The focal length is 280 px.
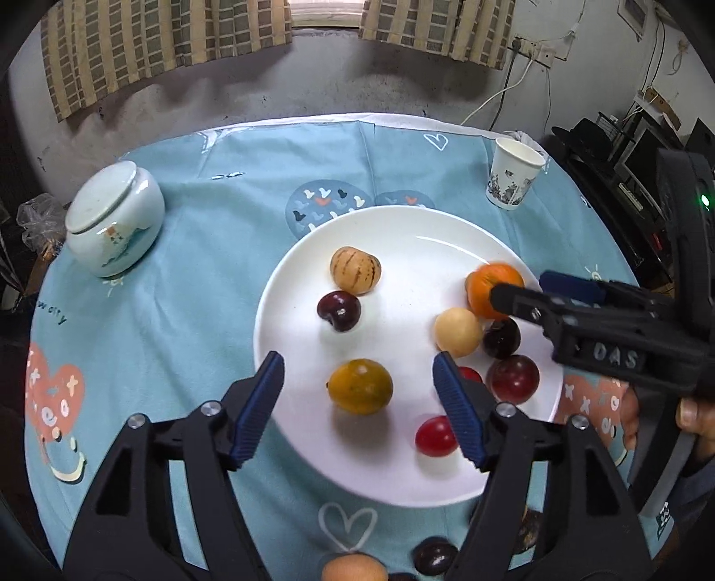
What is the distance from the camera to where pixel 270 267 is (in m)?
0.244

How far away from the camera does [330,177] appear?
1.036 feet

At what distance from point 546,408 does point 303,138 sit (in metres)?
0.431

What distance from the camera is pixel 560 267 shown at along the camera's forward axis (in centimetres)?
27.6

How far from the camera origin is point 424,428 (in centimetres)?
15.7

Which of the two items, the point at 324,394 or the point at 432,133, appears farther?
the point at 432,133

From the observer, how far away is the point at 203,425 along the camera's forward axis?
6.3cm

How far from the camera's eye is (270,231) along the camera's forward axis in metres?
0.264

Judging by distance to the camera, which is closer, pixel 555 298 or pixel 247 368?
pixel 555 298

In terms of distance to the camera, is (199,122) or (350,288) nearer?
(350,288)

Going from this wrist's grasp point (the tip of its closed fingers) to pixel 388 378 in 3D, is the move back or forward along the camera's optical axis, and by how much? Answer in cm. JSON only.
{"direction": "forward", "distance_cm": 3.5}

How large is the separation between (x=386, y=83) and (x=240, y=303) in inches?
34.13

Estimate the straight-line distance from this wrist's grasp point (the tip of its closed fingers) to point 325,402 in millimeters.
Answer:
73

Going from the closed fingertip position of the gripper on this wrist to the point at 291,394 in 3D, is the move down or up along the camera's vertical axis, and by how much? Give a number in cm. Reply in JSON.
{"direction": "down", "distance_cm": 4.0}

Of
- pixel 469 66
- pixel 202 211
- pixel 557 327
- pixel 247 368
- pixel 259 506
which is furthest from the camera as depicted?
pixel 469 66

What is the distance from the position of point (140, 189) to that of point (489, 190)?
1.390 ft

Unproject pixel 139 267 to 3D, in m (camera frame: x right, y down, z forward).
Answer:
(-0.236, -0.018, 0.229)

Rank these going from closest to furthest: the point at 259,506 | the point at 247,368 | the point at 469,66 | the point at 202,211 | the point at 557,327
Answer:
1. the point at 557,327
2. the point at 259,506
3. the point at 247,368
4. the point at 202,211
5. the point at 469,66

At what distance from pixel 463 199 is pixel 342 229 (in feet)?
0.578

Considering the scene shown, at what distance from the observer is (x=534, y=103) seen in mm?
751

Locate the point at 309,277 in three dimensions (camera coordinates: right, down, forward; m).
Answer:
(-0.039, -0.005, 0.221)

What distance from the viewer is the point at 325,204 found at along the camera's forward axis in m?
0.292

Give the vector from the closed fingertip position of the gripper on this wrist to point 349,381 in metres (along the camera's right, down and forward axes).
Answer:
(-0.004, 0.024, 0.029)

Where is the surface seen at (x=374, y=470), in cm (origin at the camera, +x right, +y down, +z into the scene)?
(1.1, 12.4, 15.1)

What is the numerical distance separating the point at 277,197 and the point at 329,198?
5.9cm

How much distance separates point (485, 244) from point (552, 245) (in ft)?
0.452

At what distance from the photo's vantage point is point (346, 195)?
0.986 feet
